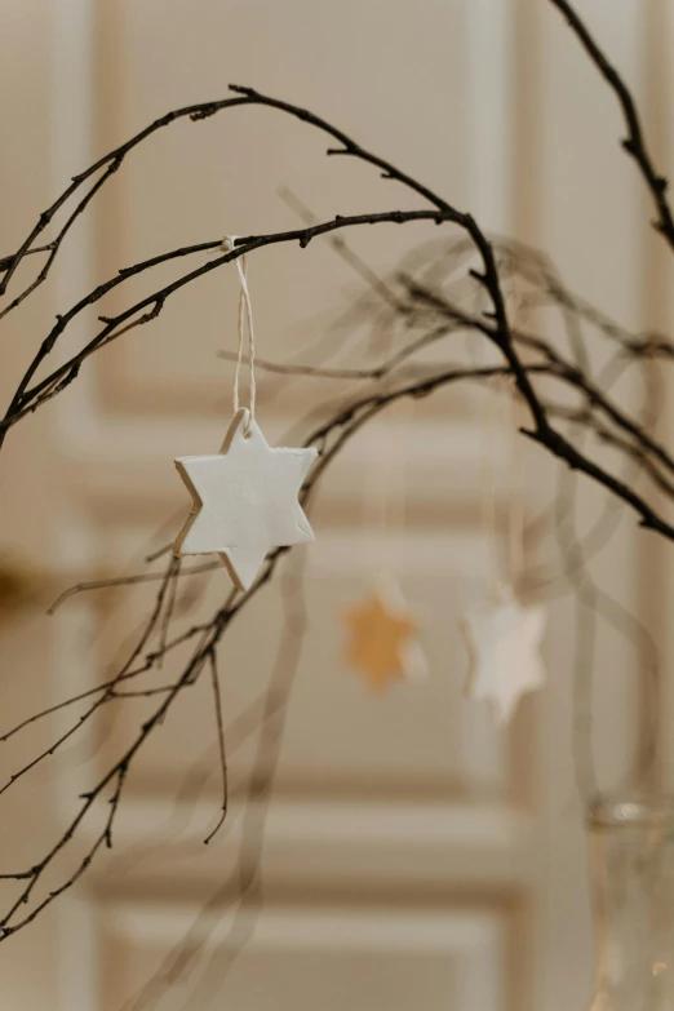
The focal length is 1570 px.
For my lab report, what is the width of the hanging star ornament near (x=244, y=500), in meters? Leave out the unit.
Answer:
0.04
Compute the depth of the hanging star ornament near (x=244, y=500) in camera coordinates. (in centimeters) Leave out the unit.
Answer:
52
